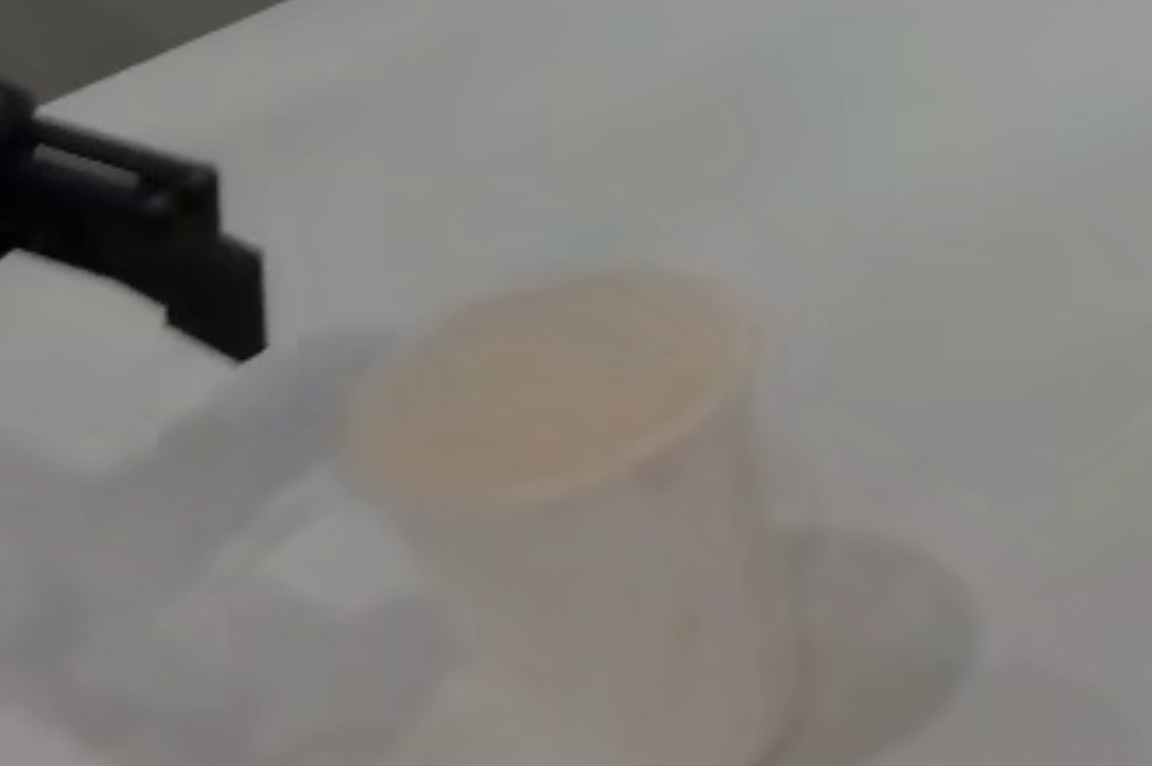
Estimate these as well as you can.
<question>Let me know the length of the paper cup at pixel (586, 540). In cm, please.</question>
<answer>Approx. 9.7 centimeters</answer>
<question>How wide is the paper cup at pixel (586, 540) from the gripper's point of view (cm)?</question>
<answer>Approx. 6.3 centimeters</answer>
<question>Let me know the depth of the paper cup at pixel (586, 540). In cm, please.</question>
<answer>Approx. 34.3 centimeters</answer>
